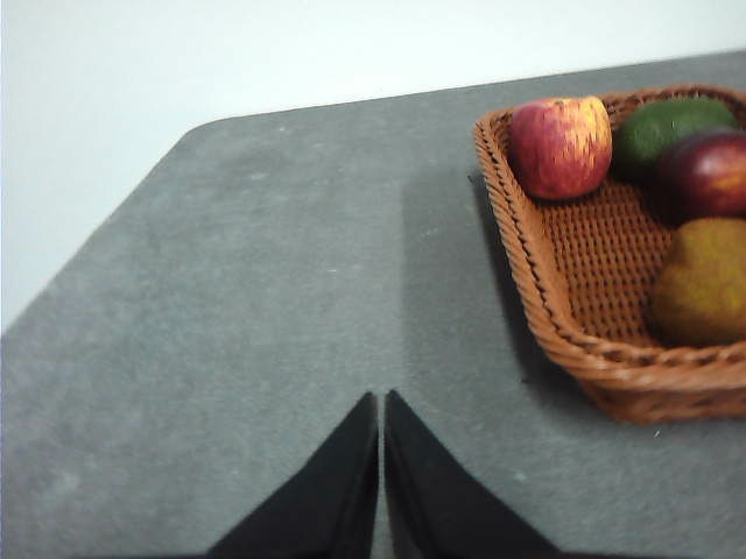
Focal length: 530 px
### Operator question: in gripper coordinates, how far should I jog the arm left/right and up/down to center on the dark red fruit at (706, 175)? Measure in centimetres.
The gripper should go 18.7 cm right and 2.0 cm up.

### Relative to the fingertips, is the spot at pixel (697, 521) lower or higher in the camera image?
The spot at pixel (697, 521) is lower in the camera image.

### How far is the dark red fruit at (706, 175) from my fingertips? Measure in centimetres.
About 27.9 cm straight-line.

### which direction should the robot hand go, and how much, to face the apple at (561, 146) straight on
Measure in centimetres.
Adjust 11.8 cm right and 3.1 cm up.

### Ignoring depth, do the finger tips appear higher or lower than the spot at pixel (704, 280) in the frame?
The finger tips are lower in the frame.

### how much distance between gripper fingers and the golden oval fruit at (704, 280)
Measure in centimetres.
I estimate 18.5 cm.

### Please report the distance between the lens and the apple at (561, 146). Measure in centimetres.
Roughly 35.2 cm from the viewpoint.

